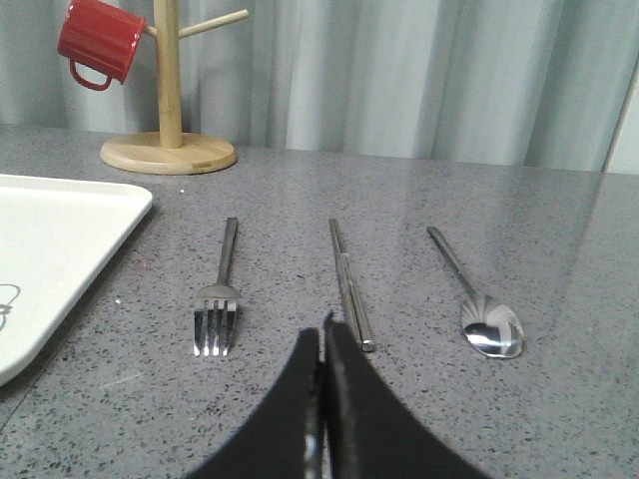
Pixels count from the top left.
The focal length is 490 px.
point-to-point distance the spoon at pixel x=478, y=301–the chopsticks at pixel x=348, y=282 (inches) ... 3
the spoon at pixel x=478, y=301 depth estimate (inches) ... 13
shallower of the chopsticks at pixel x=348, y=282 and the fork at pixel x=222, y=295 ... fork
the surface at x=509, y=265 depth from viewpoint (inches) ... 15
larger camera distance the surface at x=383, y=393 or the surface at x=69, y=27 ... surface at x=69, y=27
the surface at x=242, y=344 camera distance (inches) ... 11
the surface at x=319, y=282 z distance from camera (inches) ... 13
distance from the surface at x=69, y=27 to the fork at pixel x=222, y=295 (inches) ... 14
